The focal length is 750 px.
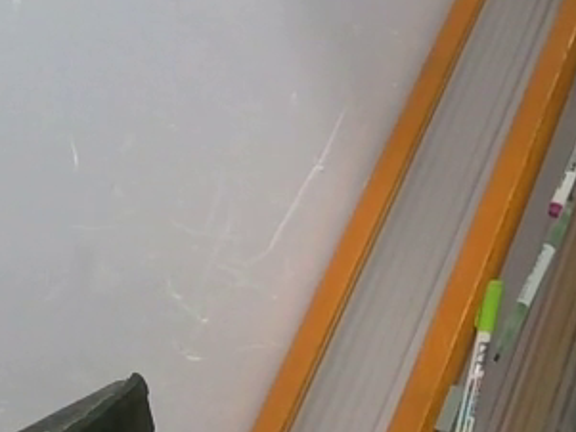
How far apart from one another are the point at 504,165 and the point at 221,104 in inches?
6.02

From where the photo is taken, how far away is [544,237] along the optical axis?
0.533m

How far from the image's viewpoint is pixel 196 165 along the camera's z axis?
0.382m

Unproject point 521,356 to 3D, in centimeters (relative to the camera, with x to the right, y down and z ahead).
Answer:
(15.9, 9.5, 49.0)

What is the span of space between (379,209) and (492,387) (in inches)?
5.94

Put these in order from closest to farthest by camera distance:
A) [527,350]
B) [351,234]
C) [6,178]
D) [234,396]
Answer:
[6,178], [234,396], [351,234], [527,350]

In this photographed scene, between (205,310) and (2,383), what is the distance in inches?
4.17

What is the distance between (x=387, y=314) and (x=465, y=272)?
0.170 feet

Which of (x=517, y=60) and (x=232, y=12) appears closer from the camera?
(x=232, y=12)

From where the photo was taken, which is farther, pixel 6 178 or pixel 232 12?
pixel 232 12

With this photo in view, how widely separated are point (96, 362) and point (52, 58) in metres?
0.130

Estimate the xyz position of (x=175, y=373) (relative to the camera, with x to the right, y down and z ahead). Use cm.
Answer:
(-5.5, 7.8, 37.1)

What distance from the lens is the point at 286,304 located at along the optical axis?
426mm

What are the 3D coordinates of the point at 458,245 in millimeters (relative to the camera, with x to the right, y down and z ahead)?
(92, 16, 397)

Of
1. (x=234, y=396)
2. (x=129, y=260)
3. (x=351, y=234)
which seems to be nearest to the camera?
(x=129, y=260)

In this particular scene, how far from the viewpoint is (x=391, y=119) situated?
19.38 inches

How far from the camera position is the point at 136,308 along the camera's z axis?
1.170 feet

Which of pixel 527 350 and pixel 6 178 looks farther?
pixel 527 350

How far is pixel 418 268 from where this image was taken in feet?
1.338

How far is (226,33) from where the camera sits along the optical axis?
15.61 inches

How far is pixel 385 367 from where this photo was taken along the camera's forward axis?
0.382m

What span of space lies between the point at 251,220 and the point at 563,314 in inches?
9.12

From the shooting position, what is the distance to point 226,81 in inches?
15.59
